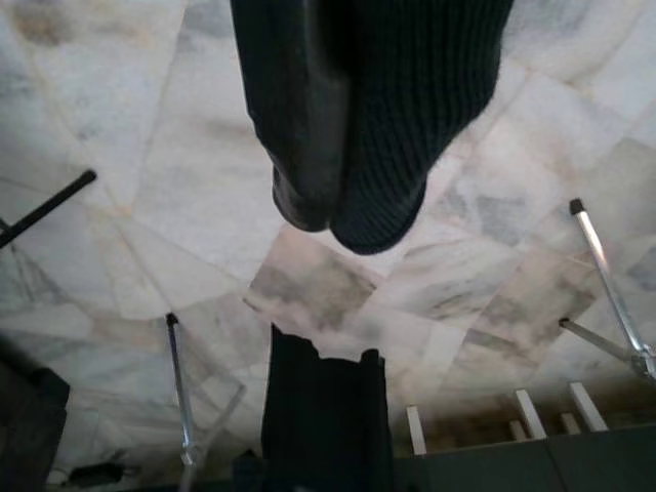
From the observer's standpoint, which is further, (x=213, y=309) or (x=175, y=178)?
(x=213, y=309)

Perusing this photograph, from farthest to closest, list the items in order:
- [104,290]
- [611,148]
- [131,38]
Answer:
1. [104,290]
2. [611,148]
3. [131,38]

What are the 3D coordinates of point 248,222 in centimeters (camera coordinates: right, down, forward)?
(-17.8, -6.8, 91.3)

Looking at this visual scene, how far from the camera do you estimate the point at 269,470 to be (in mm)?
731

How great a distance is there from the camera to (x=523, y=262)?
3.350ft

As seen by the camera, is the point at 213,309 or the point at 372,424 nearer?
the point at 372,424

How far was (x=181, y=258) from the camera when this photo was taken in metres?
0.973

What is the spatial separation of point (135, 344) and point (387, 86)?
1.290 metres

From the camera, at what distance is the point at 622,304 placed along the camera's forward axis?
2.830ft

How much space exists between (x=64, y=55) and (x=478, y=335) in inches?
46.45

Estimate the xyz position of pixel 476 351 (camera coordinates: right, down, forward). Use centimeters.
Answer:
(45.4, 30.2, 126.7)

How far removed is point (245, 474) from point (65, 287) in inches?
26.58

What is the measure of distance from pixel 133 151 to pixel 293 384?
0.585m

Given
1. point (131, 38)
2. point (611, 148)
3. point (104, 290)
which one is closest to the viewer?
point (131, 38)

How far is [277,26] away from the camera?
6.1cm

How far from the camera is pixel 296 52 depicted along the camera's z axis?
0.063m

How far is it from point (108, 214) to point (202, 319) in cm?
37.7

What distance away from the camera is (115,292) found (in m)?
1.036

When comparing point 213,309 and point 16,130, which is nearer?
point 16,130

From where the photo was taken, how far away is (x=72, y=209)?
0.876 metres

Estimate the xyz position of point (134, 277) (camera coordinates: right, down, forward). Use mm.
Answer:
(-476, 58, 1004)

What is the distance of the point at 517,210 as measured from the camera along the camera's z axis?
917 mm

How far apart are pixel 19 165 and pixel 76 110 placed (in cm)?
19.2
